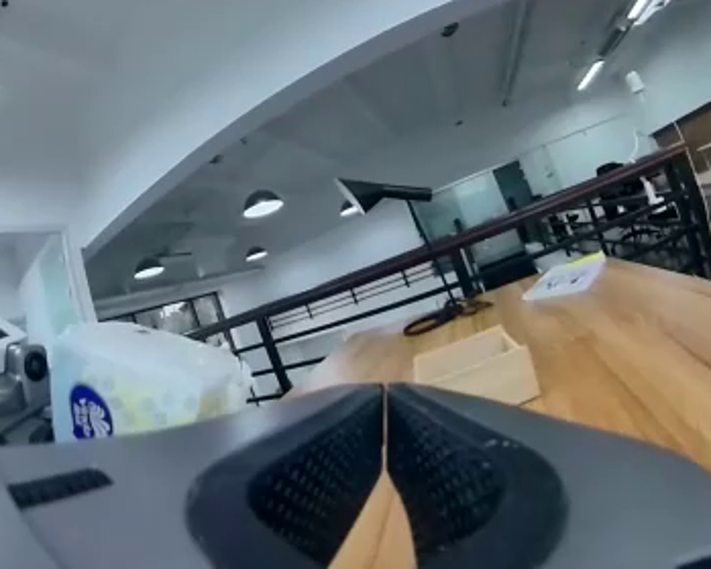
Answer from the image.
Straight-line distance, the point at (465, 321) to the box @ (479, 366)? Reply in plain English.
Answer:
Around 0.50 m.
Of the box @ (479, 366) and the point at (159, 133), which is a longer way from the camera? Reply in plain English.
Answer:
The point at (159, 133) is farther.
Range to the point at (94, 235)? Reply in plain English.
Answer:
2.53 m.
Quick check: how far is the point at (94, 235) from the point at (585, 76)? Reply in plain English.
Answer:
~7.95 m
